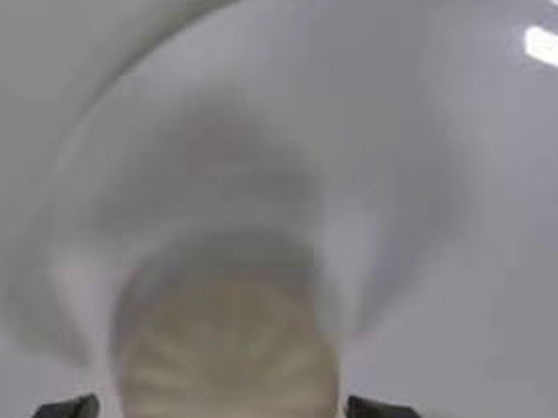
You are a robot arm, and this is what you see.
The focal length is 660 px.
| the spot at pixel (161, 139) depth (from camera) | 23.3 cm. |
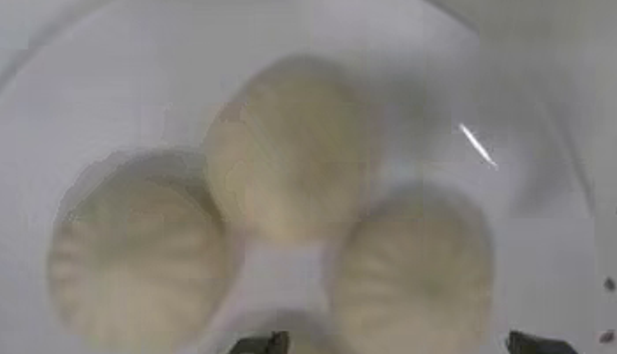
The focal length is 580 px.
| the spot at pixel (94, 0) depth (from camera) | 30.2 cm. |
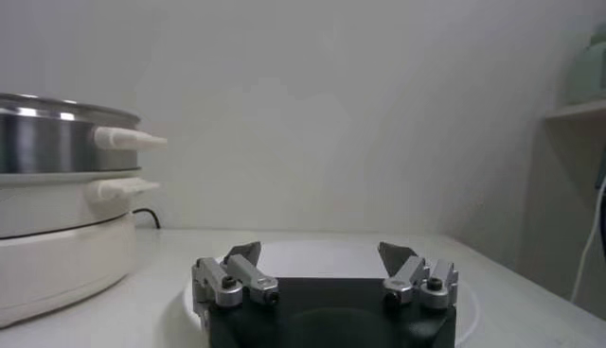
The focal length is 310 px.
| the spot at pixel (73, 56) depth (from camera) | 67.7 cm. |
